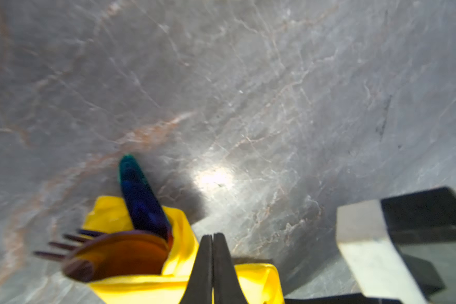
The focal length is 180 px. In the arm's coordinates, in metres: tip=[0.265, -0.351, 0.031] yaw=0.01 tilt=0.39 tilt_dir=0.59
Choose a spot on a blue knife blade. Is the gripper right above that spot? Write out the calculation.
Blue knife blade: at (140, 196)
Where the gripper would land: (198, 225)
Error right in the image ≈ -0.032 m
Error up in the image ≈ 0.028 m
Image right, in the arm's axes = (cos(yaw), sin(yaw)) = (cos(0.01), sin(0.01)) = (1.000, 0.010)
Image up, in the arm's axes = (-sin(yaw), cos(yaw)) = (-0.010, 1.000)
Move = error right × image right + error up × image up = -0.032 × (1.000, 0.010) + 0.028 × (-0.010, 1.000) = (-0.032, 0.028) m
Goal = tip + move = (0.265, -0.351) + (-0.032, 0.028) = (0.233, -0.323) m
Distance to move = √((-0.032)² + 0.028²) = 0.043 m
Lined up (within 0.02 m)? 0.043 ≥ 0.02, so no
